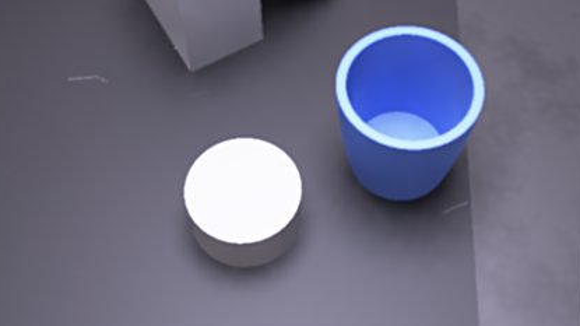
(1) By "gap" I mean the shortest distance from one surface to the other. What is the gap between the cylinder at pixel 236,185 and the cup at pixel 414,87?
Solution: About 2.0 cm.
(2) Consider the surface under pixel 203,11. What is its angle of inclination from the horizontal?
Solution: About 90°.
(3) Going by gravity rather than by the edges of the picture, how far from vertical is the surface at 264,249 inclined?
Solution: About 0°.
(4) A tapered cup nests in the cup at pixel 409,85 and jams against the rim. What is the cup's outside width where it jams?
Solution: About 4.5 cm.
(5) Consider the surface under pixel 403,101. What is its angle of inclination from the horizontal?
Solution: About 80°.
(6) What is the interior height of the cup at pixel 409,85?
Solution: About 4.5 cm.
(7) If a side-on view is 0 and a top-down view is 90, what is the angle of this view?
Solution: About 61°.
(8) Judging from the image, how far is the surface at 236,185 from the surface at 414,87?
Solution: About 7.9 cm.
